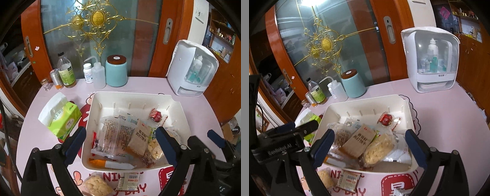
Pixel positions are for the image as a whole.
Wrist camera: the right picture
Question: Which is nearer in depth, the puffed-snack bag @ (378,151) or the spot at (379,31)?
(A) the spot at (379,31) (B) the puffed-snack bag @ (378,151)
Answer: B

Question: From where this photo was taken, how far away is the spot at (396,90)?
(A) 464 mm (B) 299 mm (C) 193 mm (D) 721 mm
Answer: A

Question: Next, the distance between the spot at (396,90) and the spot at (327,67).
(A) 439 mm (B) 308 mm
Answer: A

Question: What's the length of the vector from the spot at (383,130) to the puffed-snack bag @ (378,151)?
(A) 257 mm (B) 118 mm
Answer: B

